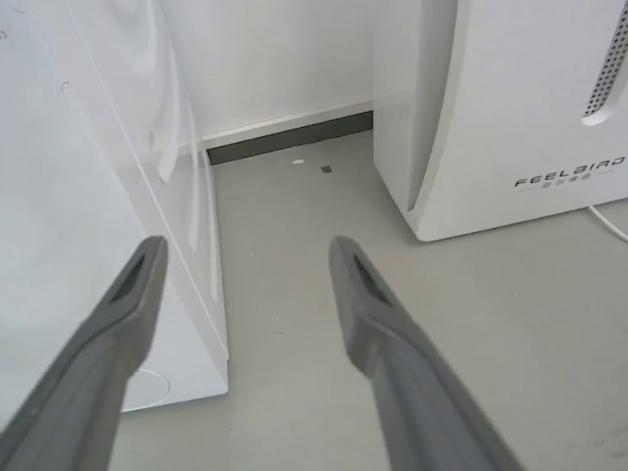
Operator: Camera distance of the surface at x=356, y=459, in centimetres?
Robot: 45.8 centimetres
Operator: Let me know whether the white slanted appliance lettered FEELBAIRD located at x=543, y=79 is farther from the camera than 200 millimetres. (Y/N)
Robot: Y
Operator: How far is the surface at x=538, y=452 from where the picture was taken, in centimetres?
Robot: 45.6 centimetres
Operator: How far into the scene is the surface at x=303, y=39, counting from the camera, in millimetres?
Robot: 723 millimetres
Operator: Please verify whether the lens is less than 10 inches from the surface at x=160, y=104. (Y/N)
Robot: N
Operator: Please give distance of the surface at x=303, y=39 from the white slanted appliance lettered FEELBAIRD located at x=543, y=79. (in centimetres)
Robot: 40.5 centimetres
